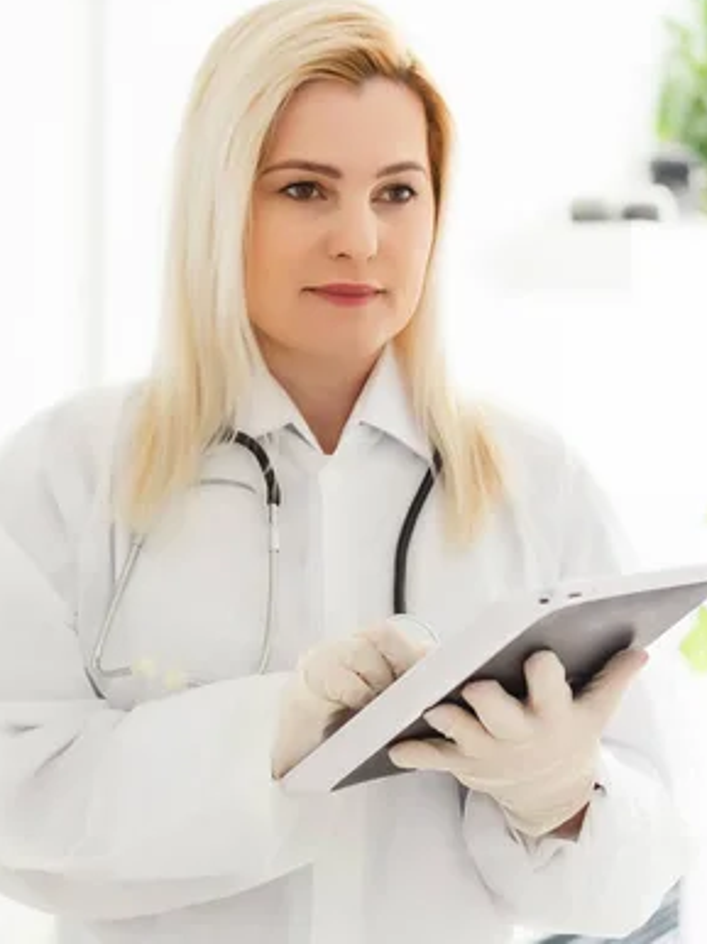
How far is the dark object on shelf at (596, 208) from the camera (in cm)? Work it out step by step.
Edge pixels: (569, 211), (618, 211)
Physical size ≈ 7.5 cm
Size in the image = 618 − 569 = 49 px
Focal length ≈ 1520 px
Distance = focal length × physical size / size in the image = 1520 × 7.5 / 49 = 232.7 cm
